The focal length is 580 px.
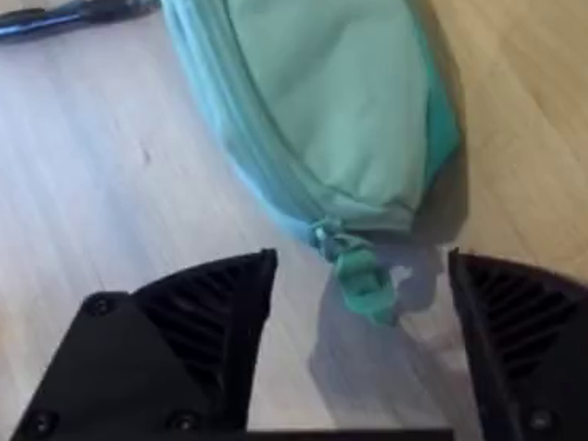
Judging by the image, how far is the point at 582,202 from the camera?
191 mm

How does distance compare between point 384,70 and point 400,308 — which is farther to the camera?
point 400,308

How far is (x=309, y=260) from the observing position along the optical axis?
25.0 cm

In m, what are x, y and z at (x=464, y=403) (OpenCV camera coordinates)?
(0.063, 0.068, 0.212)

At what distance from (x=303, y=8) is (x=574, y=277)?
0.127 meters

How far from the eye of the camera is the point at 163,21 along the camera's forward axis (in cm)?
30.1

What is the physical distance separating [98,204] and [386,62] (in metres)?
0.197

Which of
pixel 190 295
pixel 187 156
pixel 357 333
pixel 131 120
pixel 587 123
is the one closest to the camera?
pixel 190 295

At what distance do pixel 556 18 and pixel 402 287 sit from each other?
11.4cm

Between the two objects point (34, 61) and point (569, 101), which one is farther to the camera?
point (34, 61)

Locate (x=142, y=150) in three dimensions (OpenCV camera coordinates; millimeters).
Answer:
(-76, -36, 307)

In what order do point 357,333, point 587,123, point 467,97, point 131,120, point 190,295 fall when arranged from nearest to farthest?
point 190,295 → point 587,123 → point 467,97 → point 357,333 → point 131,120

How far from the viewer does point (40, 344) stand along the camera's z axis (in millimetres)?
346

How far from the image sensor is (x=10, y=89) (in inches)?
14.45

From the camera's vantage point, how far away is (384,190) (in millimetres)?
177

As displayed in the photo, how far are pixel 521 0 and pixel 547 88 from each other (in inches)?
1.35

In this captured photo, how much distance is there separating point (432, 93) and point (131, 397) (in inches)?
5.33

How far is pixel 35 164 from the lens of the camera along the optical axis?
1.158 ft

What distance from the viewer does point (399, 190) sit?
179mm

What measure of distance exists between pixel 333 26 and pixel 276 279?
0.390 ft

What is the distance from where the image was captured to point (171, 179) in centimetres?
29.5

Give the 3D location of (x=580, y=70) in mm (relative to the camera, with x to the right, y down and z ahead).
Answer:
(99, -52, 192)

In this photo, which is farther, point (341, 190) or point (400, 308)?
point (400, 308)
